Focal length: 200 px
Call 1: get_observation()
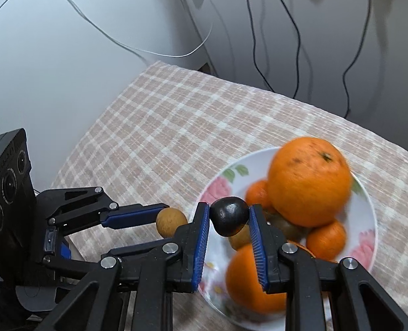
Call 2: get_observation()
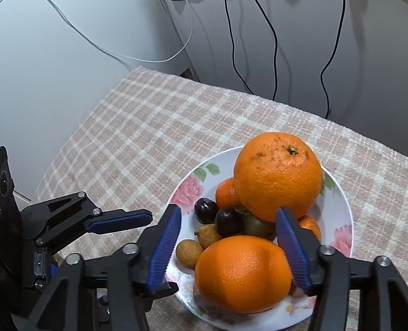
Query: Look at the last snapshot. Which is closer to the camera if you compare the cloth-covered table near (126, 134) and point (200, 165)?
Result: Point (200, 165).
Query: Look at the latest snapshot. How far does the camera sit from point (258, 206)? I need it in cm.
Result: 14.0 cm.
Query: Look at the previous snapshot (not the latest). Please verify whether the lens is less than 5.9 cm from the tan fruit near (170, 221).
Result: No.
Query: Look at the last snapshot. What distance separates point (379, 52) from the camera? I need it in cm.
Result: 20.3 cm.
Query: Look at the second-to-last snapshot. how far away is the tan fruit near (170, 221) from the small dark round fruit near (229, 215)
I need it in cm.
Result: 5.1 cm.
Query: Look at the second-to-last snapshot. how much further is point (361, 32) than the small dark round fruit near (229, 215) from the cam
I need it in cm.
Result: 9.3 cm.
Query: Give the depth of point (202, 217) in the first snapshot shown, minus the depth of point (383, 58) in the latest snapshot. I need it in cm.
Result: -10.1 cm.
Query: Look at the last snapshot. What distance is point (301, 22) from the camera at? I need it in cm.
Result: 27.1 cm.
